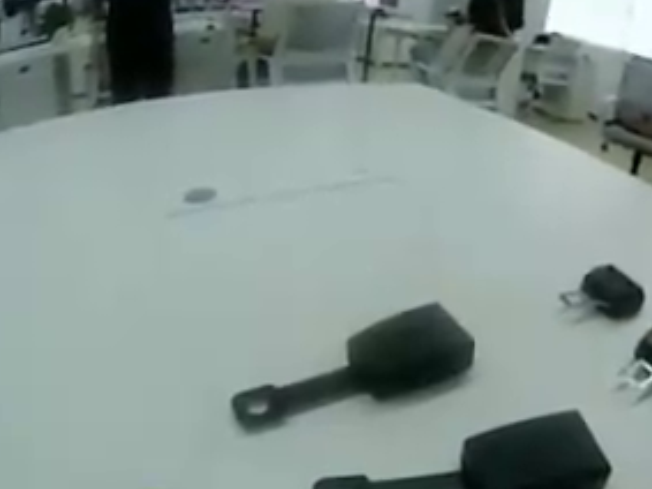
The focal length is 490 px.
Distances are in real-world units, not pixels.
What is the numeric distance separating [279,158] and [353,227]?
0.22 meters

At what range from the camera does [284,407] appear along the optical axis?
0.922 ft

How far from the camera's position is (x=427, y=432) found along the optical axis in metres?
0.27

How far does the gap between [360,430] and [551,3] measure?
6.25 m

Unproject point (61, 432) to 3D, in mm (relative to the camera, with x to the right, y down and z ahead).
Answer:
(-169, 109, 256)

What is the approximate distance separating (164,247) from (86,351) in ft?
0.48

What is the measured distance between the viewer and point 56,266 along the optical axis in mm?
418

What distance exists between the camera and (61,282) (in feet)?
1.29

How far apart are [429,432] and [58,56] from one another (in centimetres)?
290.8

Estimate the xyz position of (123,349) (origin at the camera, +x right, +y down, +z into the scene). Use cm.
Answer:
(-14.8, 7.1, 32.6)

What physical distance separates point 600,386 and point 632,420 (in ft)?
0.12

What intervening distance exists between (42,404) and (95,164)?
45.9 centimetres

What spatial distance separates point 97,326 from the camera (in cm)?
34.6

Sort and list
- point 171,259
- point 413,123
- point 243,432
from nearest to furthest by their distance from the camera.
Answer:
point 243,432 < point 171,259 < point 413,123

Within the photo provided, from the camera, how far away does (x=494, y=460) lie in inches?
8.78

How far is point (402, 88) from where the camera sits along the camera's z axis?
119.2 centimetres

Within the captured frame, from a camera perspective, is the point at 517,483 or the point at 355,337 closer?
the point at 517,483

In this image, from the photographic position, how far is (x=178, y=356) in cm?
32.3

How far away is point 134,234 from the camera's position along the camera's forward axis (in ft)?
1.56

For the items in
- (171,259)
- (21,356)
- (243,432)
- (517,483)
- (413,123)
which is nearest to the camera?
(517,483)

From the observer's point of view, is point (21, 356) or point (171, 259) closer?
point (21, 356)

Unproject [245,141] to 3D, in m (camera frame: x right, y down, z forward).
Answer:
(-0.127, -0.157, 0.739)

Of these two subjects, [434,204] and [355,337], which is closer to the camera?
[355,337]
